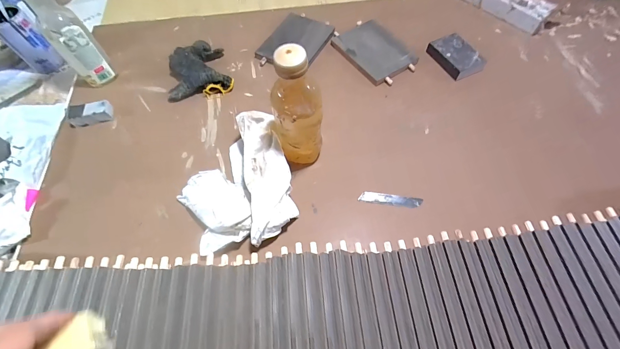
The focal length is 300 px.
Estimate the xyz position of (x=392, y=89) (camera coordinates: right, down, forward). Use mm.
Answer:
(166, -170, 598)

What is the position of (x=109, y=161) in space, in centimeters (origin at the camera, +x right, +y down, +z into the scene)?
(-35.8, -2.3, 53.3)

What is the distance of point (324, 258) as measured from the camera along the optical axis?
0.342 meters

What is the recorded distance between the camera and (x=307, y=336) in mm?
305

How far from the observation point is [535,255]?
0.343 metres

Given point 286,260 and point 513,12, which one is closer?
point 286,260

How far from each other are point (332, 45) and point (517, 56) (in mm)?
411

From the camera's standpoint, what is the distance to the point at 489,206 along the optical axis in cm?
52.1

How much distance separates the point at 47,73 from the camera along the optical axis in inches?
26.70

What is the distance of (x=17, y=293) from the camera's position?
329 mm

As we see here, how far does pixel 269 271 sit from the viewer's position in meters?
0.334

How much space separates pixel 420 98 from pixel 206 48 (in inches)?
17.88

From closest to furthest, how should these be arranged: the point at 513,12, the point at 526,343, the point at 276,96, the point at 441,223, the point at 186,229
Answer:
the point at 526,343 → the point at 276,96 → the point at 186,229 → the point at 441,223 → the point at 513,12

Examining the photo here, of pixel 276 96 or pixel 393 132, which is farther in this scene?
pixel 393 132

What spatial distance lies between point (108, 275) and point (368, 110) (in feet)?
1.584

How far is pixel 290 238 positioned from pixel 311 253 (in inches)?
7.69

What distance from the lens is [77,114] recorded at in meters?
0.554

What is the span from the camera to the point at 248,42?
0.662 metres

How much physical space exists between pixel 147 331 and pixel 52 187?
1.200 ft

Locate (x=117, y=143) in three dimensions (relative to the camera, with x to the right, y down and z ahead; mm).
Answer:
(-357, -58, 552)

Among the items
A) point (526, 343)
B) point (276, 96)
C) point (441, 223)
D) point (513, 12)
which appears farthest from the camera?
point (513, 12)

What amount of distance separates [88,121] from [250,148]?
0.346 meters
